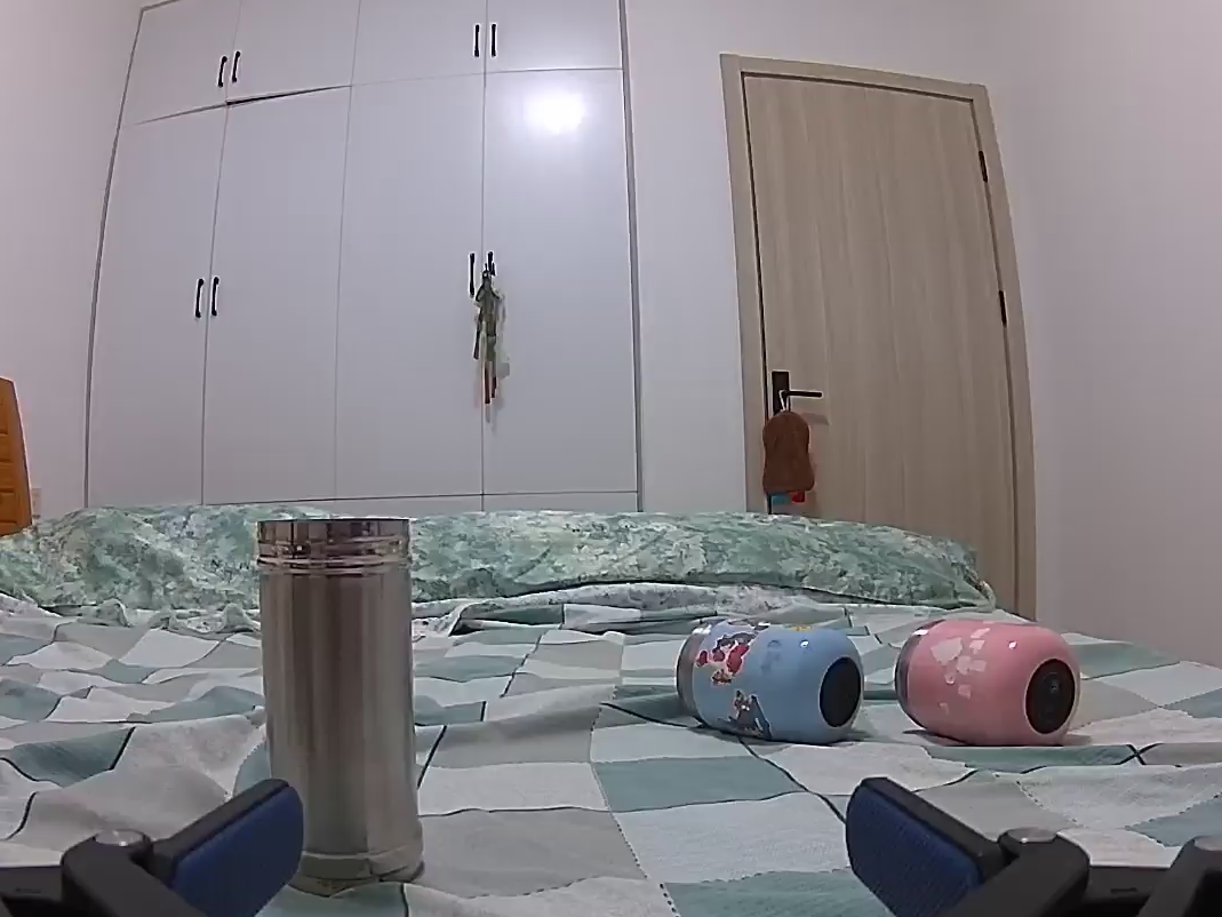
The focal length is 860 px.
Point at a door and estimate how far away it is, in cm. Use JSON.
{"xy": [877, 316], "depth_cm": 226.5}
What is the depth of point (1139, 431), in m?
1.776
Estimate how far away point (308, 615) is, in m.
0.298
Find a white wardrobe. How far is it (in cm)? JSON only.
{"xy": [364, 234], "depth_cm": 226.3}
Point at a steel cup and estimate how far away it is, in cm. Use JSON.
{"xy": [338, 699], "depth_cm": 30.1}
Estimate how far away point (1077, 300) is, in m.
1.982
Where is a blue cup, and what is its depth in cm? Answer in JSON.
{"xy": [769, 680], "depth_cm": 51.7}
